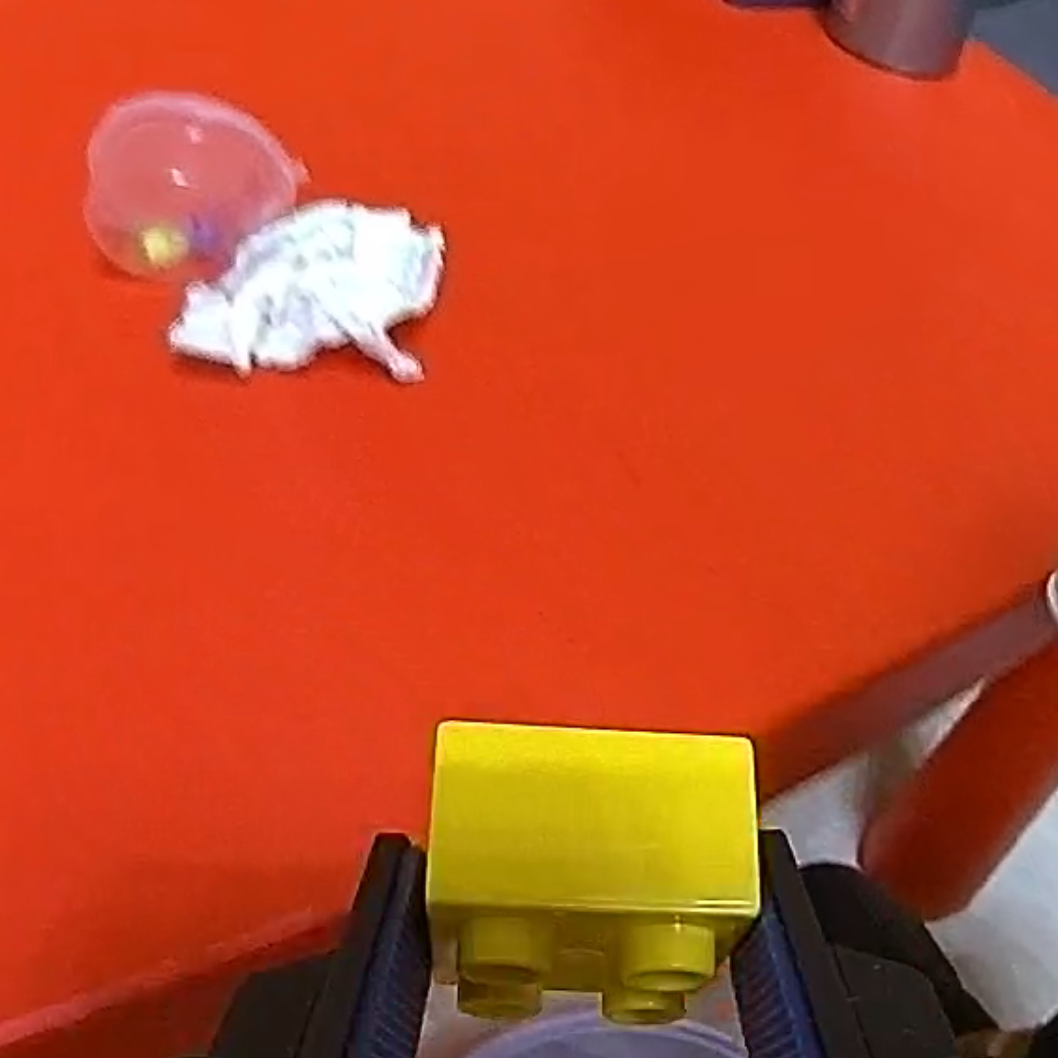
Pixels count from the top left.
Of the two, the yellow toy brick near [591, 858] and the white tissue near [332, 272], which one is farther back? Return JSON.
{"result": "white tissue"}
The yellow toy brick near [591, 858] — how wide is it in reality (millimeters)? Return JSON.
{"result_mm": 31}
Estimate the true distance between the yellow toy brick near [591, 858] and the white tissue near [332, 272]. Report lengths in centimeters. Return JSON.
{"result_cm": 22}
